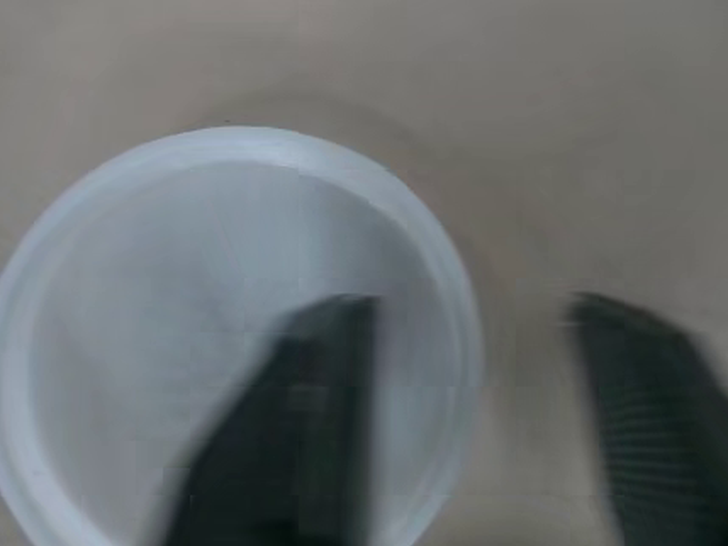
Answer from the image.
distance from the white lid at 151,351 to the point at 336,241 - 33 millimeters.
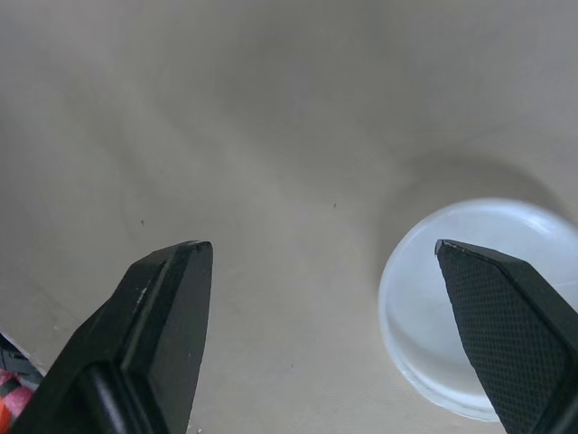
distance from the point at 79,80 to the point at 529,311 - 169 millimeters.
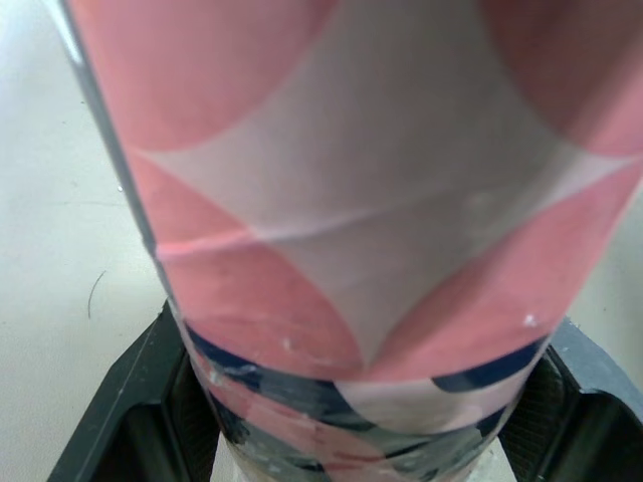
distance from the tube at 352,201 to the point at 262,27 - 21 millimeters.
